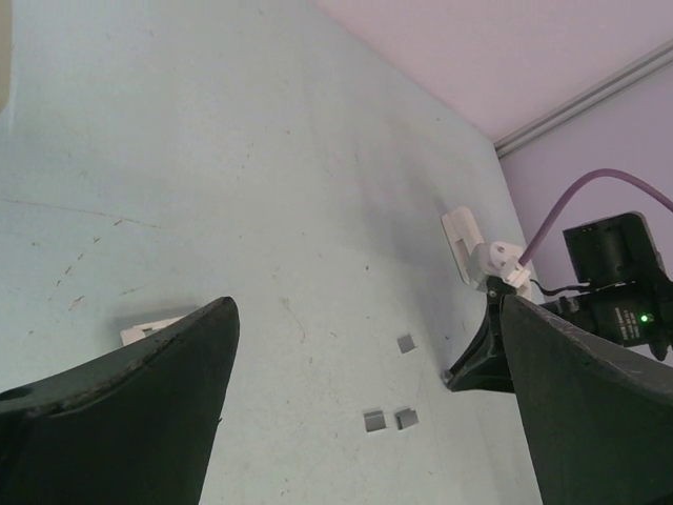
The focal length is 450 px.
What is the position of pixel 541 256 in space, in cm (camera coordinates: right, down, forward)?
(40.8, 0.7, 86.7)

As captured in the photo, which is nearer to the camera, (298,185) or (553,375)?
(553,375)

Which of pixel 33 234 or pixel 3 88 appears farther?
pixel 33 234

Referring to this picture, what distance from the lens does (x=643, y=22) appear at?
70.1cm

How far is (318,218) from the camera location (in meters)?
0.449

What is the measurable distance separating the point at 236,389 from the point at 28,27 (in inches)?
11.01

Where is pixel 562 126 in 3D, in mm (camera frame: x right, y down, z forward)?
(461, -257, 884)

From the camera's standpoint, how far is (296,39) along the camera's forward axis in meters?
0.546

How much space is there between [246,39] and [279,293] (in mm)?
278

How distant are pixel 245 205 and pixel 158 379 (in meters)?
0.302

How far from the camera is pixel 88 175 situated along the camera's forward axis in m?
0.306

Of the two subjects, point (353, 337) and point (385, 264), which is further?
point (385, 264)

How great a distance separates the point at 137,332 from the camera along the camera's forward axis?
0.887ft

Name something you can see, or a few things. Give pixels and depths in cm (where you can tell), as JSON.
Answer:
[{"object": "white stapler", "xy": [459, 241], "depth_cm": 61.9}, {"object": "small white printed box", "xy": [151, 329]}]

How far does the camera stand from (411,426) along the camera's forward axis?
0.426m

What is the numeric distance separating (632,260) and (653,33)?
0.593 meters

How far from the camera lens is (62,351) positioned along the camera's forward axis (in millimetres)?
257

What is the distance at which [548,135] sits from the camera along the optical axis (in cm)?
90.3
